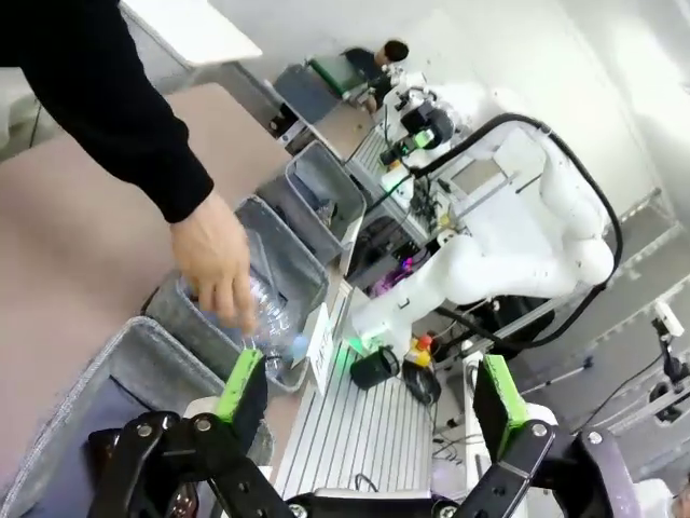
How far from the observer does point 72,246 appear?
441 mm

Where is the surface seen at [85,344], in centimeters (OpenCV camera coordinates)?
(-31.3, 9.7, 39.4)

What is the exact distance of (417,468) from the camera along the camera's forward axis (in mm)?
940

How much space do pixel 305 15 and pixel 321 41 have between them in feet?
1.061

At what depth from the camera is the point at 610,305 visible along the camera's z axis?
12.310ft

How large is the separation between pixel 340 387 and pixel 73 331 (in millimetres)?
651

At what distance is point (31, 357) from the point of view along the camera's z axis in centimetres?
32.9

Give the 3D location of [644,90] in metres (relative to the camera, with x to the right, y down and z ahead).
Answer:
(2.960, -1.727, 2.770)

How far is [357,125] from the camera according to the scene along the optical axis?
255.7cm

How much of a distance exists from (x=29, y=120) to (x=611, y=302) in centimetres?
491.4

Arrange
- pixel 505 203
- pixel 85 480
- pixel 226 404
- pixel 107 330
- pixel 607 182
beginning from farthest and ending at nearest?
pixel 607 182 → pixel 505 203 → pixel 107 330 → pixel 85 480 → pixel 226 404

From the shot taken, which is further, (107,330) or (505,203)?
(505,203)

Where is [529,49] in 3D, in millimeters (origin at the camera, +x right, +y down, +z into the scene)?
(1874, -2184, 3237)

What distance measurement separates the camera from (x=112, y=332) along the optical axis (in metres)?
0.432

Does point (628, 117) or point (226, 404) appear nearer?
point (226, 404)

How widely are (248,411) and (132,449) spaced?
0.041 meters

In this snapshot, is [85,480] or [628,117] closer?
[85,480]

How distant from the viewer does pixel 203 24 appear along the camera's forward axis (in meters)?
1.163

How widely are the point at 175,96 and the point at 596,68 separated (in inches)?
166.61

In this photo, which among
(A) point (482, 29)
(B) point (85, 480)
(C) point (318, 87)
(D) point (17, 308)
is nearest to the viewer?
(B) point (85, 480)

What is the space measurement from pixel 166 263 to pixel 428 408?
91.5 centimetres

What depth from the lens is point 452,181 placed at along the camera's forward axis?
3.366m

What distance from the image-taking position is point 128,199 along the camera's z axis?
55.9 cm
